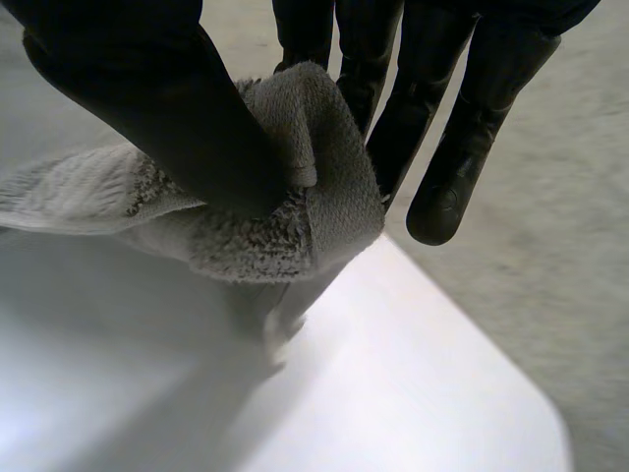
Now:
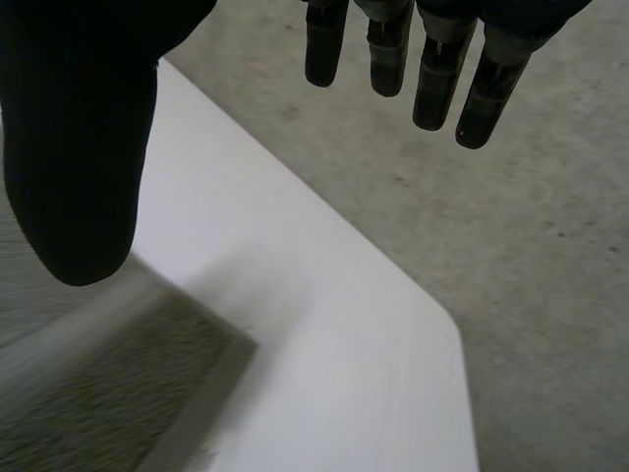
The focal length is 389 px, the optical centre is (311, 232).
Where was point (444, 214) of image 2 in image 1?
[549, 304]
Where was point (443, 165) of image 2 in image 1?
[550, 258]
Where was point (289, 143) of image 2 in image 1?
[400, 225]
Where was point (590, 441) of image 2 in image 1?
out of view
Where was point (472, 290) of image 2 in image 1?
[577, 383]
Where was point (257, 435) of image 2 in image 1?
out of view
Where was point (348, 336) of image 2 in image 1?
[456, 417]
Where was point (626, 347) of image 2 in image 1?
out of view
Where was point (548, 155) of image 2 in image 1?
out of view
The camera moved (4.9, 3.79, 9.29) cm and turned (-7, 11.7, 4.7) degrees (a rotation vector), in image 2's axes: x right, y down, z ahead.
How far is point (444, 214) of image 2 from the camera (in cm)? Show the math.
Match in image 1: (549, 304)
Lens distortion: small
Corrected for the turn = (549, 304) rotated by (7, -11.7, -4.7) degrees = (451, 237)
Parallax in y = 237 - 214 = 23 px
Pixels from centre = 237 - 232 = 5 px
Depth = (focal length * move down - pixels from centre * move ahead) / parallax = (389 * 3.79 - 5 * 9.29) / 23 = (1474.31 - 46.45) / 23 = 1427.86 / 23 = 62.1 cm
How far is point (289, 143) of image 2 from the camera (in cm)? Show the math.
Match in image 1: (400, 225)
Lens distortion: small
Corrected for the turn = (400, 225) rotated by (7, -11.7, -4.7) degrees = (317, 174)
Parallax in y = 174 - 143 = 31 px
Pixels from centre = 174 - 232 = -58 px
Depth = (focal length * move down - pixels from centre * move ahead) / parallax = (389 * 3.79 - (-58) * 9.29) / 31 = (1474.31 - (-538.82)) / 31 = 2013.13 / 31 = 64.9 cm
